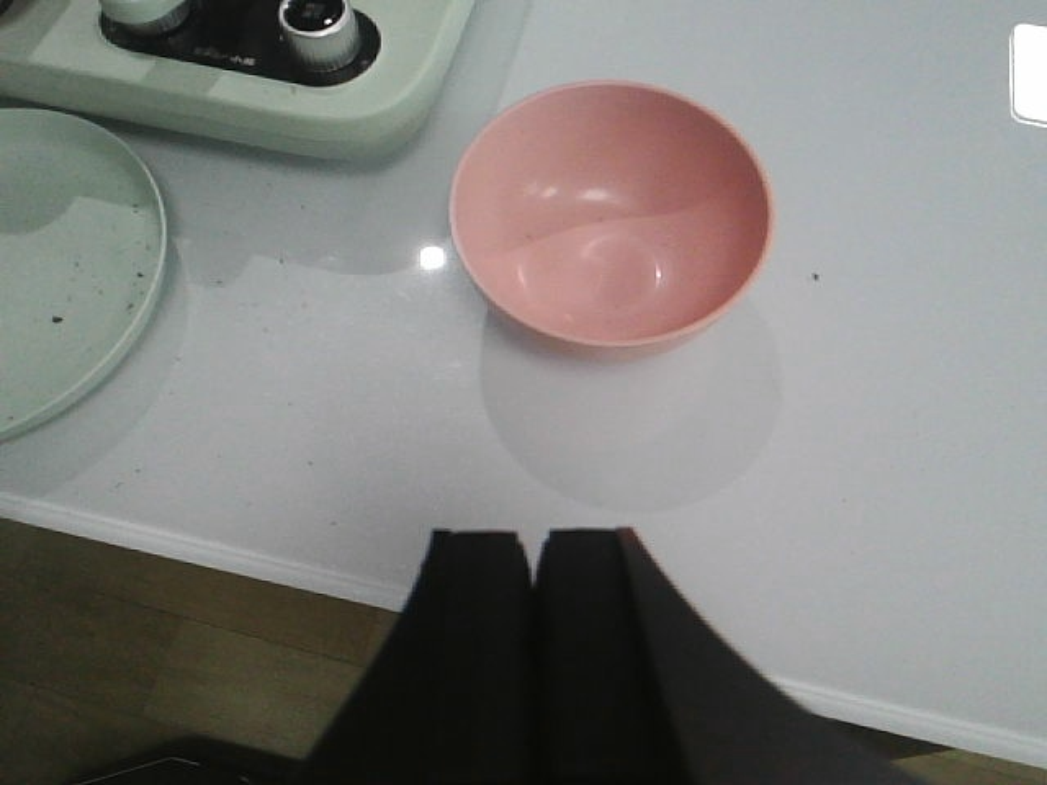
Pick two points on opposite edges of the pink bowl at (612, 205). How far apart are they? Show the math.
True size ≈ 13.4 cm
Edge pixels: (450, 214), (769, 214)
Size in the image = 769 − 450 = 319 px
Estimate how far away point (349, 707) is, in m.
0.072
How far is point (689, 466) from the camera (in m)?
0.351
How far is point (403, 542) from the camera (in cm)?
33.8
